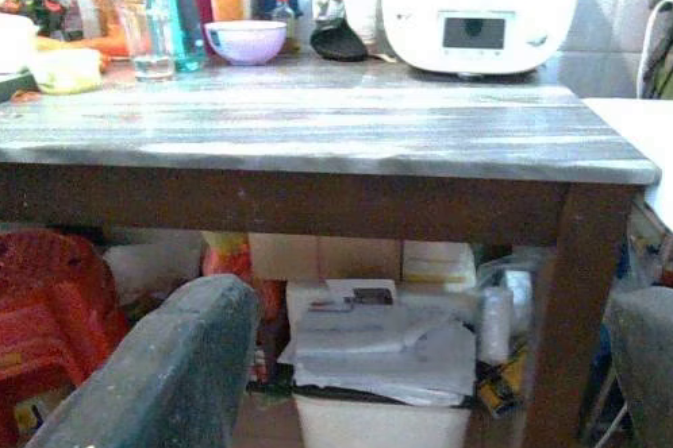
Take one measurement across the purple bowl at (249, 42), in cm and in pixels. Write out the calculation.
True size ≈ 11.5 cm
Edges: (210, 42), (283, 42)
Size in pixels = 283 − 210 = 73 px
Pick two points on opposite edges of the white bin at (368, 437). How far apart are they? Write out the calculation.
True size ≈ 28.1 cm
Edges: (302, 432), (463, 446)
Size in pixels = √((463 − 302)² + (446 − 432)²) = 162 px
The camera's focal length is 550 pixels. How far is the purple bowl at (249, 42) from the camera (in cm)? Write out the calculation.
Depth = focal length × true size ÷ size in pixels = 550 × 11.5 ÷ 73 = 86.6 cm
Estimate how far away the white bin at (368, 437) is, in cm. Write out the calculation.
Depth = focal length × true size ÷ size in pixels = 550 × 28.1 ÷ 162 = 95.4 cm
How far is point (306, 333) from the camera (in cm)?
95.7
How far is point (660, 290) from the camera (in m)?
0.10
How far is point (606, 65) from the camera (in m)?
1.04
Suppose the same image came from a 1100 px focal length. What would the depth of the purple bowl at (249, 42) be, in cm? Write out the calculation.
Depth = focal length × true size ÷ size in pixels = 1100 × 11.5 ÷ 73 = 173.3 cm
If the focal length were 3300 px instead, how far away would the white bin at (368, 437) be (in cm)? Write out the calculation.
Depth = focal length × true size ÷ size in pixels = 3300 × 28.1 ÷ 162 = 572.4 cm
